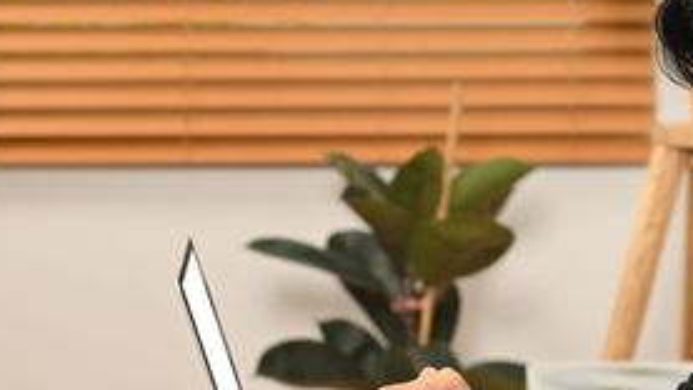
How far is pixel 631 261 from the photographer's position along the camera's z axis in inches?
143

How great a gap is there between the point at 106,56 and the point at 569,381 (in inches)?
51.8

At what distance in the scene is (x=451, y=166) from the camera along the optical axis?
402cm

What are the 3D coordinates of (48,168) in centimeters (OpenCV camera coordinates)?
(-59, -5, 428)

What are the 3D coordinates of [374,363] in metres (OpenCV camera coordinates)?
(0.05, 0.31, 3.96)

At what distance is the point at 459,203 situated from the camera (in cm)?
399

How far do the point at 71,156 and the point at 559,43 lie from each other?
3.22ft

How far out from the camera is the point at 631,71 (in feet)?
13.8

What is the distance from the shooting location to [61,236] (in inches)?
169

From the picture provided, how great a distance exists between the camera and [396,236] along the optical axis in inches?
154

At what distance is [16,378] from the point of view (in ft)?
14.2

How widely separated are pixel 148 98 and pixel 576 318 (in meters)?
0.95

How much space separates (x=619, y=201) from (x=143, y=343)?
3.24 ft

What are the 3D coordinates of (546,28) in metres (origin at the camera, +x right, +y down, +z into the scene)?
(0.39, -0.33, 4.24)

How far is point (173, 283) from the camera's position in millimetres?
4277

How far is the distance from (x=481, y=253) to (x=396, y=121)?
16.3 inches

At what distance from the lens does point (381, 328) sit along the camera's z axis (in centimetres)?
409

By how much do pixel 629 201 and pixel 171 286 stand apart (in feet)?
3.03
